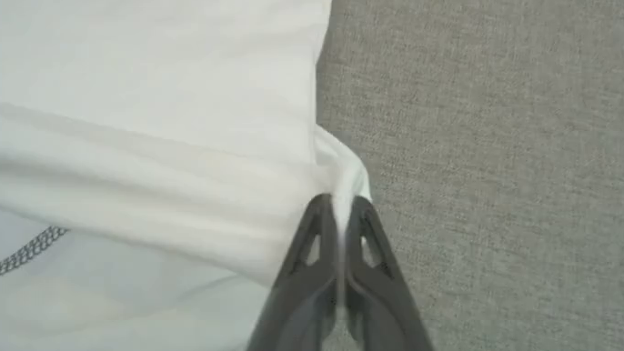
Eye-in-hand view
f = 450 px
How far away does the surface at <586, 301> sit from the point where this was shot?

145 mm

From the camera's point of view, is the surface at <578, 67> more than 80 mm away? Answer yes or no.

yes

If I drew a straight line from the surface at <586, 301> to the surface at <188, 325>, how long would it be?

130 mm

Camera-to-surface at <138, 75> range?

168 mm

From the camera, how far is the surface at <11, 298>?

153 mm

